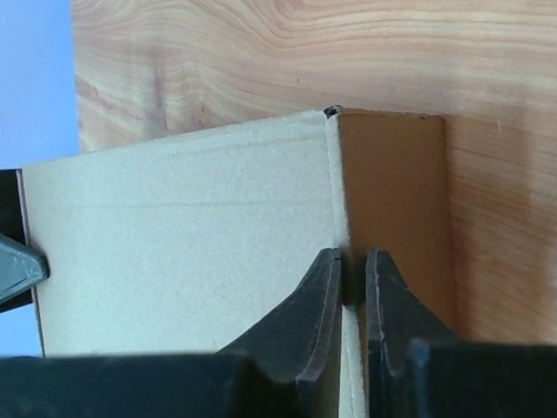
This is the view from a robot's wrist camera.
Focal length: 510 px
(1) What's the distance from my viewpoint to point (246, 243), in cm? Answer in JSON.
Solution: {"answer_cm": 18.4}
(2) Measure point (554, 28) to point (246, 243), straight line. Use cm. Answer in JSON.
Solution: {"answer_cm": 12.2}
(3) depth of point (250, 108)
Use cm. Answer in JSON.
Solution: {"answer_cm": 30.5}
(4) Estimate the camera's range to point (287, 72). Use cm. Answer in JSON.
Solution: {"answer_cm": 26.6}
